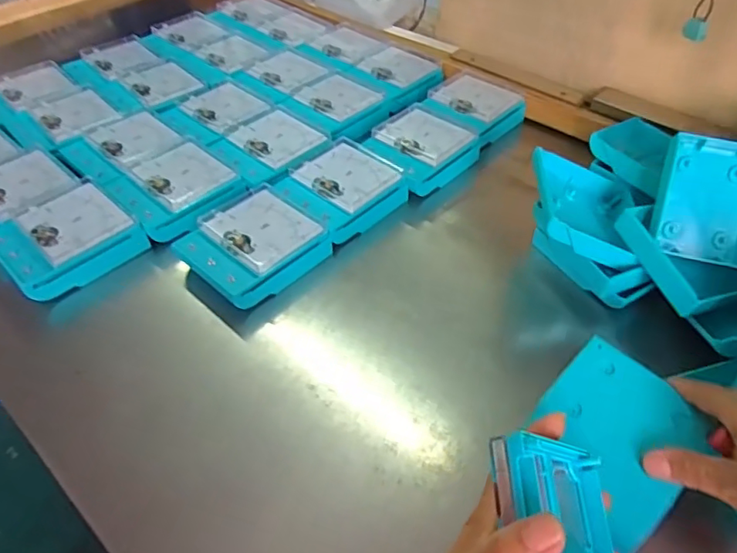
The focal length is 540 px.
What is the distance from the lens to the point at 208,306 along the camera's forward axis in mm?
513

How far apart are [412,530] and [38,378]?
31.8 cm

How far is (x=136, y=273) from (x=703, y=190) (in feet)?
1.74

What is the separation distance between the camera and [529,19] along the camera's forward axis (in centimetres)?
69.9

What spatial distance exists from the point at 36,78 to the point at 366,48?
1.474ft

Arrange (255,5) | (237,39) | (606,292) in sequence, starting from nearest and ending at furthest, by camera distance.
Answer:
1. (606,292)
2. (237,39)
3. (255,5)

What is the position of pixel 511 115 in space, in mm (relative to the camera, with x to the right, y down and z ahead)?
(182, -205, 674)

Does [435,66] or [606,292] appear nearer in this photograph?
[606,292]

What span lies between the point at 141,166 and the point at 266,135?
14.0 cm

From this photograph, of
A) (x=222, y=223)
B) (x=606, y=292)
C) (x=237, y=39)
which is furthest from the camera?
(x=237, y=39)

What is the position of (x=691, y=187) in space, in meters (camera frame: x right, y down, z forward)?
(0.281, -0.078, 0.455)

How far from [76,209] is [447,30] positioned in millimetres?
556

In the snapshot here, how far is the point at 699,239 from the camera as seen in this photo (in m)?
0.45

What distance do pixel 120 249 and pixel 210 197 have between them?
9.9 cm

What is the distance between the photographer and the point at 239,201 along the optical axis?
555 millimetres

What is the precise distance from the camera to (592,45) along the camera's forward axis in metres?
0.65

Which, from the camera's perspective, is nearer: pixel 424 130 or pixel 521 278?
pixel 521 278

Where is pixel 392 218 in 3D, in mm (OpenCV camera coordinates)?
(27, -64, 591)

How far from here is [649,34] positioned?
59.3 cm

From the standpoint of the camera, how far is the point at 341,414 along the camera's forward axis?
1.406 ft

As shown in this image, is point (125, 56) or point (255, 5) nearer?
point (125, 56)

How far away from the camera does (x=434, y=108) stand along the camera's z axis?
2.174ft

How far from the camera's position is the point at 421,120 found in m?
0.64
